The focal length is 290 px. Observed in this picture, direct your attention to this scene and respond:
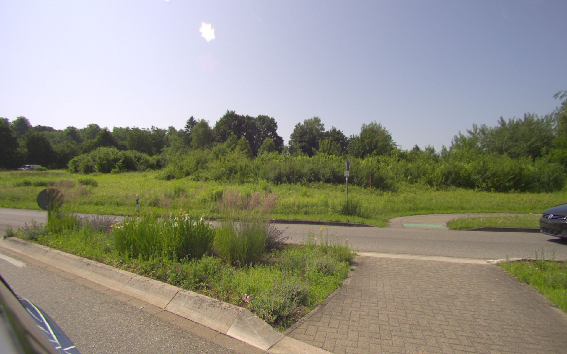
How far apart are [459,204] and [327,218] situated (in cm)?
1035

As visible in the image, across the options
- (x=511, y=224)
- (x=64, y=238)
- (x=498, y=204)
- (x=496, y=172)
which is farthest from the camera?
(x=496, y=172)

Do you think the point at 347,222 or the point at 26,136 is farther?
the point at 26,136

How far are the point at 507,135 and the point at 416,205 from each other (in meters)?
56.9

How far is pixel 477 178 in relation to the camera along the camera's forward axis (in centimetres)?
2407

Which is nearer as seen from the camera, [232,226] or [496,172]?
[232,226]

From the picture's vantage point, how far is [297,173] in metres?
25.4

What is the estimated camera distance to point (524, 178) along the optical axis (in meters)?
23.7

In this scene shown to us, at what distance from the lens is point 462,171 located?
26.0 m

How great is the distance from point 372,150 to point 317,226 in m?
30.9

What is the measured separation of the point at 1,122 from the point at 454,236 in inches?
3751

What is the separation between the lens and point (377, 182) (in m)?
23.6

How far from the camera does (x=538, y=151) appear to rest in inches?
2250

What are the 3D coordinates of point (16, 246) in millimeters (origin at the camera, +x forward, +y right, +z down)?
(6506, -5786, 1514)

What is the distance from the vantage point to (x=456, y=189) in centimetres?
2394

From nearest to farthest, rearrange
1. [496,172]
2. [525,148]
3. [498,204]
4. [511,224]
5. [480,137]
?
[511,224] → [498,204] → [496,172] → [525,148] → [480,137]

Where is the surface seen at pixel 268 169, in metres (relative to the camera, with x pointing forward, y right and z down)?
(25.66, -0.90, -0.55)

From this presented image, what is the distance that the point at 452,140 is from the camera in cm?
6943

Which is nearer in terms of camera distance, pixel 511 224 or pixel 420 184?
pixel 511 224

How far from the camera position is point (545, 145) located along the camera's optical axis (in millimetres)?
56446

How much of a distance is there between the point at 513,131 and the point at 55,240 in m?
77.1

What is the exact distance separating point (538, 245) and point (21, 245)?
12174 millimetres

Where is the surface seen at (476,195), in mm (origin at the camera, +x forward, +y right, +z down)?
(21903, 14666, 1393)
